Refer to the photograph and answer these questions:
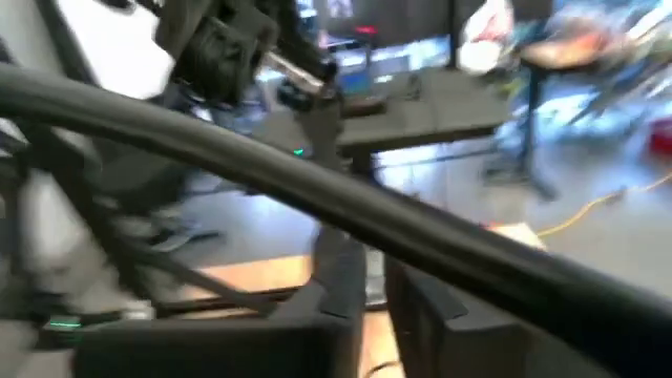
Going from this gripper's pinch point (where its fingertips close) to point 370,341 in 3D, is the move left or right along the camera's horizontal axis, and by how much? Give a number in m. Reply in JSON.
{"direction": "right", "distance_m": 0.037}

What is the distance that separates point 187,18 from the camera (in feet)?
0.65

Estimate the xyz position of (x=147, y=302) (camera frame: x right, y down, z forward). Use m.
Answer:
(-0.358, 0.208, 0.616)

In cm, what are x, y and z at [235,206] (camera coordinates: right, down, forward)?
(-80.7, 12.6, 255.8)

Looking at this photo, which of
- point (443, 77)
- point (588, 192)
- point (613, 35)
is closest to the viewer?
point (443, 77)

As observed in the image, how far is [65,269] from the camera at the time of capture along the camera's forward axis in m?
2.21

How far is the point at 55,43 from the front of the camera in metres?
1.99

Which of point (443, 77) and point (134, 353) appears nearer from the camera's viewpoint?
point (134, 353)

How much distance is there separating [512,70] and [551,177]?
873 mm

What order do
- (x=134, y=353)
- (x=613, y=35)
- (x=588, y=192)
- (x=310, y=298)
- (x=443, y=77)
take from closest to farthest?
1. (x=134, y=353)
2. (x=310, y=298)
3. (x=443, y=77)
4. (x=613, y=35)
5. (x=588, y=192)

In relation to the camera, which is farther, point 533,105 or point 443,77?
point 533,105

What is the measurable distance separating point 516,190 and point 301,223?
1432 millimetres

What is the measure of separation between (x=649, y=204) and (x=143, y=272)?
2.48 m

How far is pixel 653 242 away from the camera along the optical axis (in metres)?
1.69

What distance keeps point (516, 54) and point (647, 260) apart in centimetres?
134.6

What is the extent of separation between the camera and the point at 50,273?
2.19m

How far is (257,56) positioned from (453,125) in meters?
0.64

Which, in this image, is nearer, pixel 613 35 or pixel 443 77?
pixel 443 77

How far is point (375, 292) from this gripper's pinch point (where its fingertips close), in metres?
0.55

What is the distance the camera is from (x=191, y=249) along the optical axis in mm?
2179

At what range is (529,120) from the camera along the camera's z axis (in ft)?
7.66

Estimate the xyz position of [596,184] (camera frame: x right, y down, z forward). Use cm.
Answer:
(162.1, -3.5, 213.9)

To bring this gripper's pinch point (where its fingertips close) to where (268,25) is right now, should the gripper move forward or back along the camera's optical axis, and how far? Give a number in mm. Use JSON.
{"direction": "forward", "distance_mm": 127}

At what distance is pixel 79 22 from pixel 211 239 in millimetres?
1494

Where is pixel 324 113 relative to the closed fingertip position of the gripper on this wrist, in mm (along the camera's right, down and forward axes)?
(-39, -143, 449)

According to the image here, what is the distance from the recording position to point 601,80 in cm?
263.1

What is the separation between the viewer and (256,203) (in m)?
2.55
